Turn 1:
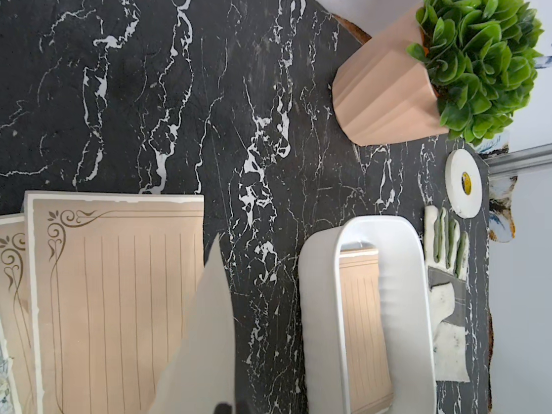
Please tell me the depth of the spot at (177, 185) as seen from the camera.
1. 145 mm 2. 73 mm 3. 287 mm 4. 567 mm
3. 287 mm

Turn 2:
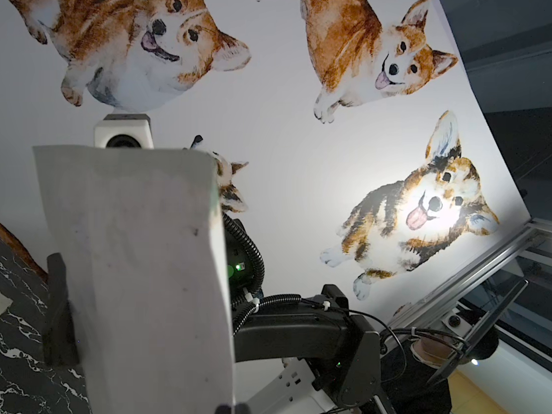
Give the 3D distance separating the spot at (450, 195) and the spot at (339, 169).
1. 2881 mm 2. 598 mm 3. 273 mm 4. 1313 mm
3. 273 mm

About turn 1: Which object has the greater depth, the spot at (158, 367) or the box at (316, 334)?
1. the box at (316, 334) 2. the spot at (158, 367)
1. the box at (316, 334)

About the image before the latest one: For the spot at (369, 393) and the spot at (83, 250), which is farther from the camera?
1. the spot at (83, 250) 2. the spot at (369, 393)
2. the spot at (369, 393)

